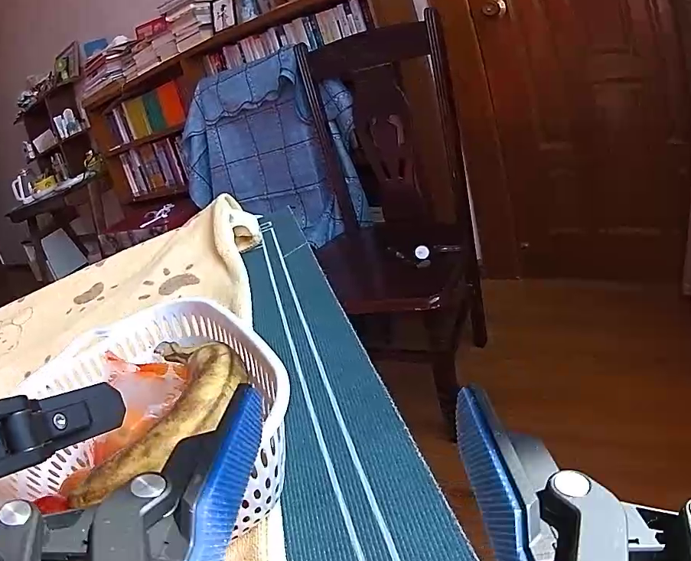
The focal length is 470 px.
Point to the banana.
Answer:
(177,427)

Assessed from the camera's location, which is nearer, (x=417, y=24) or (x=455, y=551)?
(x=455, y=551)

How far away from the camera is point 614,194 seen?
129.1 cm

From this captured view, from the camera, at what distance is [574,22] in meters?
1.099

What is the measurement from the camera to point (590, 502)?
0.068m

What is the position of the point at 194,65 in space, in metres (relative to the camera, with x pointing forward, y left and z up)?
(1.556, 0.561, 0.794)

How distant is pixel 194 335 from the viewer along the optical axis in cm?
28.4

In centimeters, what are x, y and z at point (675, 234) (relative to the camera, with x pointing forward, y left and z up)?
(122.8, -104.6, 14.5)

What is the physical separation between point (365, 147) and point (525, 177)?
0.558m

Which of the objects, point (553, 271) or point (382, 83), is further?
point (553, 271)

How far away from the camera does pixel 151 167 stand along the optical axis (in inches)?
79.94

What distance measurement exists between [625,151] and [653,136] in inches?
4.12

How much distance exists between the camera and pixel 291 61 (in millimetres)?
1165

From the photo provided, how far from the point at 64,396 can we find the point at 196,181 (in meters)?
1.480

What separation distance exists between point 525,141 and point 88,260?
300.8cm

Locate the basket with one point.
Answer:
(254, 381)

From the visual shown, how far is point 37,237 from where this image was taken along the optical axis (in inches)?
109.95

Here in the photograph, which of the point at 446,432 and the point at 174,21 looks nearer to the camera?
the point at 446,432

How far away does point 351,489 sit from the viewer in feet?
0.727
